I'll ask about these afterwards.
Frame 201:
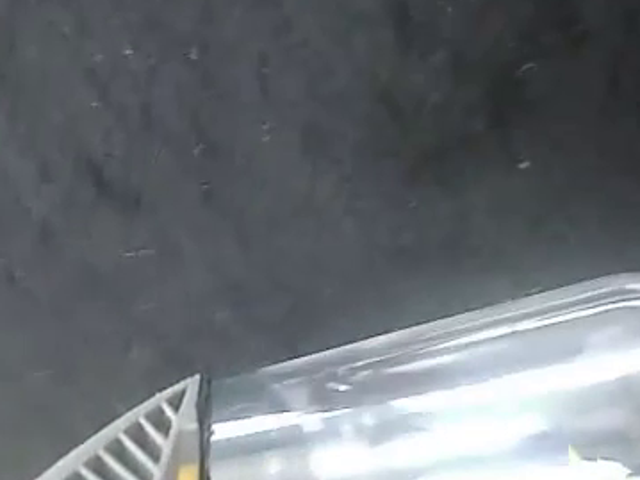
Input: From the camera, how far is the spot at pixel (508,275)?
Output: Its depth is about 15.2 centimetres.
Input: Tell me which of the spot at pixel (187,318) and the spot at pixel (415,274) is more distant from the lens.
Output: The spot at pixel (187,318) lies farther out.
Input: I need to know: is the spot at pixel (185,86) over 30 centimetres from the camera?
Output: No
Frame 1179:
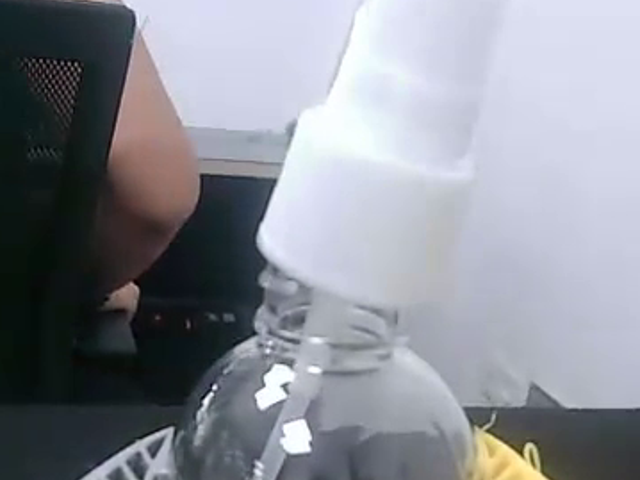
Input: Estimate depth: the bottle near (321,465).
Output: About 9.6 centimetres from the camera.
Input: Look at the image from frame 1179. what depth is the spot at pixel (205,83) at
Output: 157.2 centimetres from the camera.
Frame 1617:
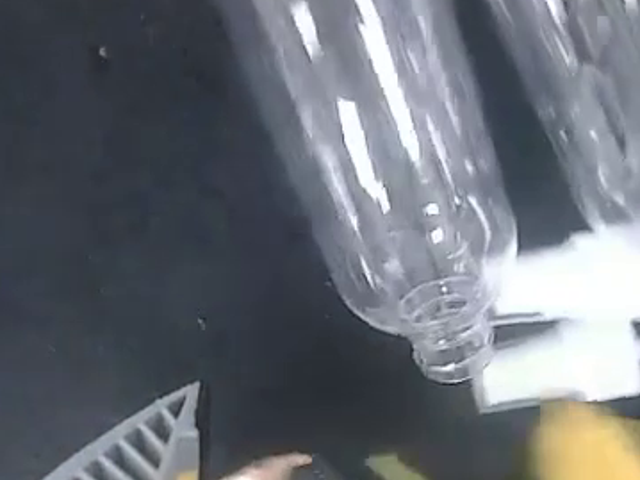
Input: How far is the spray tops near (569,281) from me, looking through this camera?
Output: Approximately 19.8 centimetres.
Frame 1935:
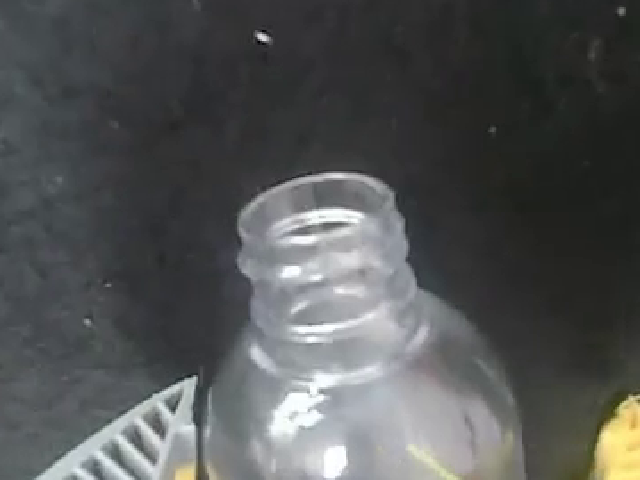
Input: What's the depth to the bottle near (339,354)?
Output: 10.6 centimetres from the camera.
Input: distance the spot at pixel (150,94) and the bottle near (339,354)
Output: Somewhere around 4.1 centimetres.
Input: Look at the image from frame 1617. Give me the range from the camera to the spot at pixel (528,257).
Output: It's about 20.1 centimetres away.
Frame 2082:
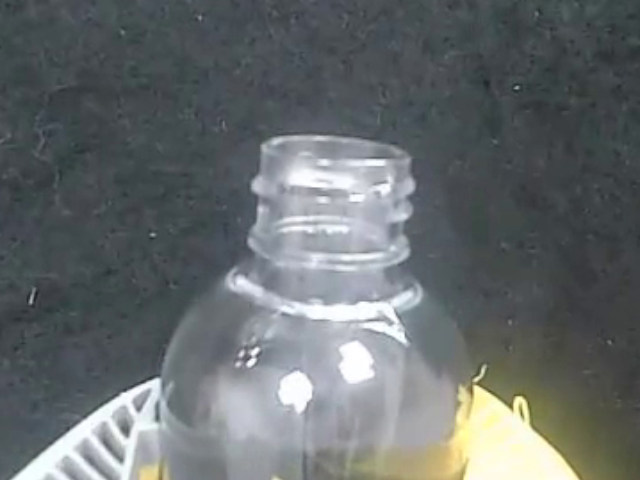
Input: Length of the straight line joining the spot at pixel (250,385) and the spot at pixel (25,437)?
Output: That's roughly 5.9 centimetres.
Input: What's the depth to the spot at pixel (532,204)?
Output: 17.3 centimetres, roughly.
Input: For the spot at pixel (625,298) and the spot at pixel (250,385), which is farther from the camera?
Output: I'd go with the spot at pixel (625,298).
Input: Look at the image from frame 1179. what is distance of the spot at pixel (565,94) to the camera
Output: About 111.8 centimetres from the camera.
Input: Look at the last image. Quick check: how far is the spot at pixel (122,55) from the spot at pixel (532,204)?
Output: Straight line: 8.9 centimetres.
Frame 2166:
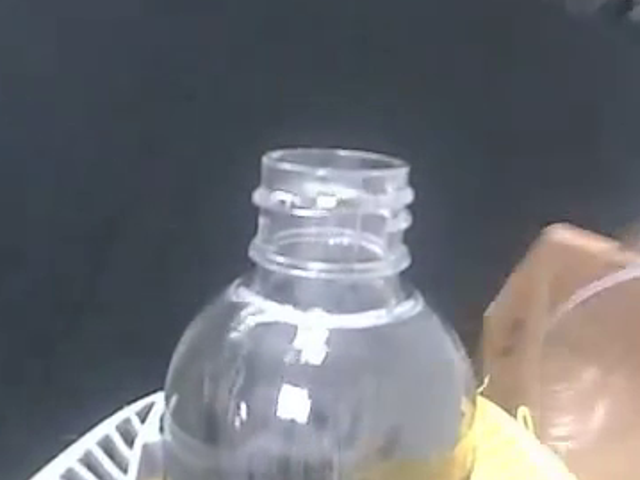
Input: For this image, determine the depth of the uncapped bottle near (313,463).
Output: 10.1 centimetres.
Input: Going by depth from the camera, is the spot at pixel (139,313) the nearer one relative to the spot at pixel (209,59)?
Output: Yes
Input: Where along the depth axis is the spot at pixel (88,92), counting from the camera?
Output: I'd estimate 34.4 centimetres.
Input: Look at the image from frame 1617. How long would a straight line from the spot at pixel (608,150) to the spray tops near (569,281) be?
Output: It comes to 3.3 centimetres.
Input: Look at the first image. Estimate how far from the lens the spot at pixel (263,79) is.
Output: That's 17.3 centimetres.
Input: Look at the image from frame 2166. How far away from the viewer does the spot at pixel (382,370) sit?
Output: Roughly 10.4 centimetres from the viewpoint.
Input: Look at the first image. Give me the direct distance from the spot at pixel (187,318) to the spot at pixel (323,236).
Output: Around 4.4 centimetres, point to point.
